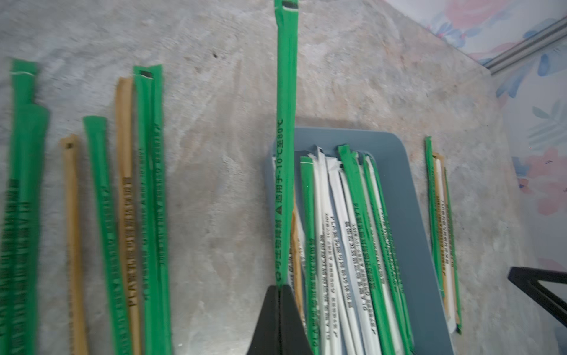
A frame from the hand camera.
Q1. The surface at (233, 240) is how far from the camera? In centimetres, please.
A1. The depth is 18 centimetres.

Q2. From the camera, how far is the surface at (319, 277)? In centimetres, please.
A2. Around 19 centimetres.

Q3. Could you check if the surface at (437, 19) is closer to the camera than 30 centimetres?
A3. No

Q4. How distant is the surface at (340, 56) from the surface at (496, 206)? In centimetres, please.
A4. Approximately 39 centimetres.

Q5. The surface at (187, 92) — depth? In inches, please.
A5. Roughly 8 inches.

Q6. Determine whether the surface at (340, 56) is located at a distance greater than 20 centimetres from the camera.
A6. Yes

